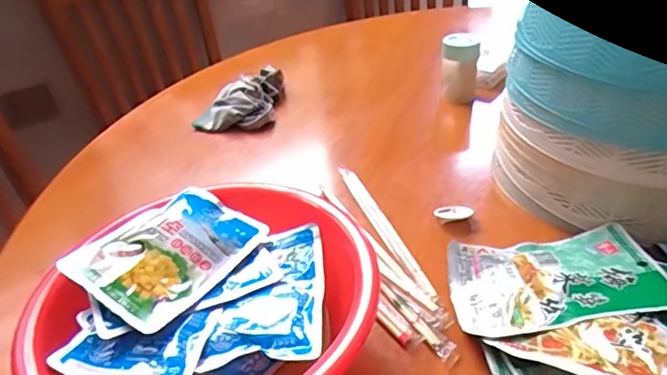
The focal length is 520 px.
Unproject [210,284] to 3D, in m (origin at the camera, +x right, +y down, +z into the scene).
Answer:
(-0.088, 0.070, 0.374)

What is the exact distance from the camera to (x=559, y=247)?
17.27 inches

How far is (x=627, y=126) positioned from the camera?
1.318 ft

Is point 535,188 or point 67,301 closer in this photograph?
point 67,301

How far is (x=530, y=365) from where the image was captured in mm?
344

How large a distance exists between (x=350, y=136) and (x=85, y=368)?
1.369 feet

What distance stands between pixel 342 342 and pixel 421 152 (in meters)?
0.357

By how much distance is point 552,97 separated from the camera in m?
0.438

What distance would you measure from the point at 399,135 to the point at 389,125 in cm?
3.0

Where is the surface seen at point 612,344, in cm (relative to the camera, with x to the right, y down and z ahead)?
(17.6, 9.9, 33.0)

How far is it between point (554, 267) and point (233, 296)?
245mm

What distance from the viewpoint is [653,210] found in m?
0.431

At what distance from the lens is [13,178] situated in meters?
1.230

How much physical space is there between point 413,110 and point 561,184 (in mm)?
284

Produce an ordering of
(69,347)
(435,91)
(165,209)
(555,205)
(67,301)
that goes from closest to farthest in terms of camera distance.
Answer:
(69,347) → (67,301) → (165,209) → (555,205) → (435,91)

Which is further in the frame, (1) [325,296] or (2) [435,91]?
(2) [435,91]

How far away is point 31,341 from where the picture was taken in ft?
1.057

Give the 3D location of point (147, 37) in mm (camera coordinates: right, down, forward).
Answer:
(-504, -406, 1411)

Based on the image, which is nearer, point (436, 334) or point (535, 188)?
point (436, 334)

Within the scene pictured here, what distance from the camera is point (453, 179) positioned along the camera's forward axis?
22.22 inches

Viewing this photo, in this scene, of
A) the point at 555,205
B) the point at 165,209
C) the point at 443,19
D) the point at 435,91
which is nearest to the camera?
the point at 165,209

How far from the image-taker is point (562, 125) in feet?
1.437

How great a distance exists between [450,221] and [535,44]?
0.568 feet
